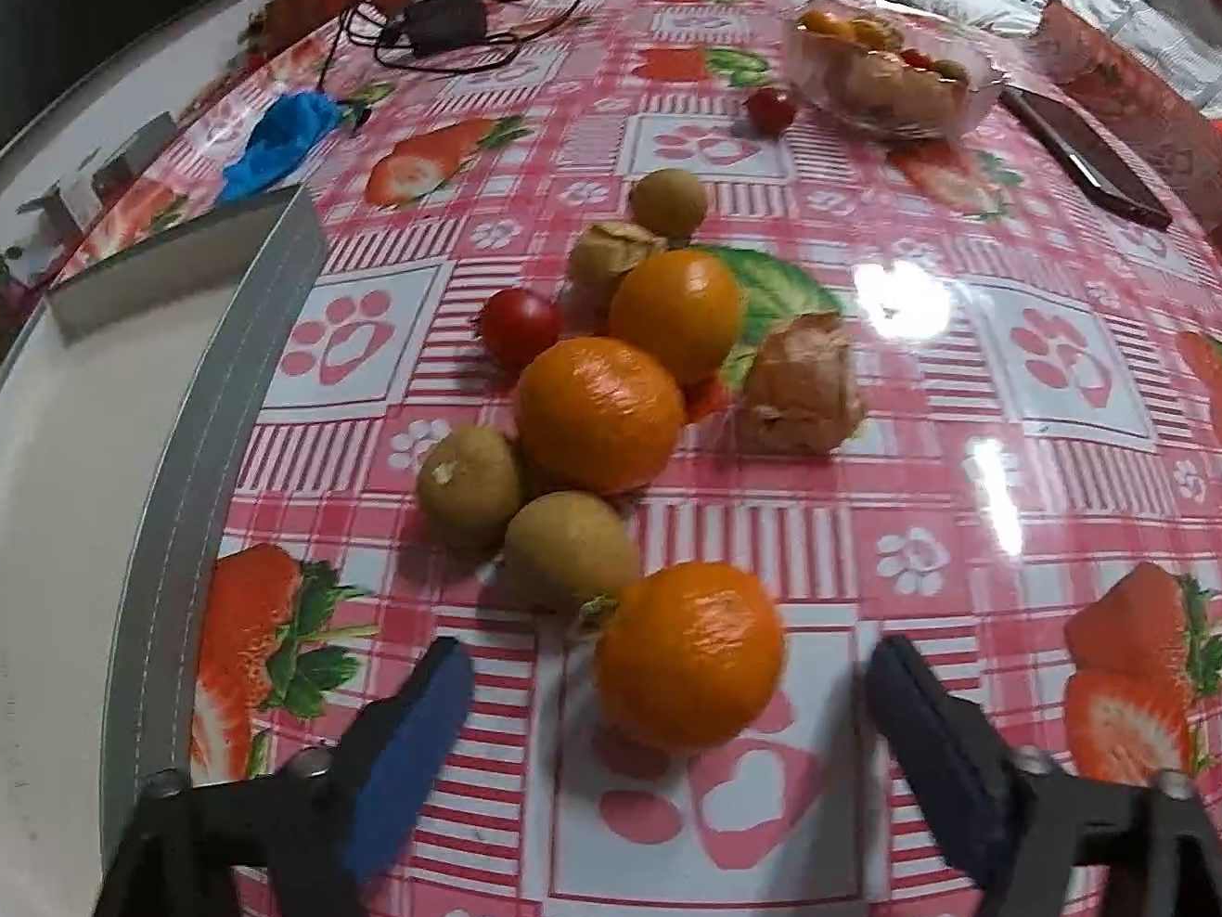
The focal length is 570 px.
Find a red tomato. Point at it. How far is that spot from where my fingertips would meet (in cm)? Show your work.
Where the fingertips would meet: at (668, 641), depth ≈ 13.1 cm
Red tomato: at (521, 326), depth ≈ 14.4 cm
Forward = object depth - fingertip depth = 14.4 - 13.1 = 1.3 cm
Right of the fingertips ≈ -3.9 cm
Down from the fingertips ≈ -7.9 cm
Total distance = √(forward² + right² + down²) = √(1.3² + (-3.9)² + (-7.9)²) = 8.9 cm
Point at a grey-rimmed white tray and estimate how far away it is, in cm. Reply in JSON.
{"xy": [211, 435], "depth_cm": 12.2}
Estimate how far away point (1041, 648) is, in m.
0.12
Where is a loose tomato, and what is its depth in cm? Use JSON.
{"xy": [769, 108], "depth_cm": 21.8}
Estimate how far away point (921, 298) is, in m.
0.17
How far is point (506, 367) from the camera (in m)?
0.15
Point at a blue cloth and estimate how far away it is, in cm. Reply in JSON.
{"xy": [285, 138], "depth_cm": 24.0}
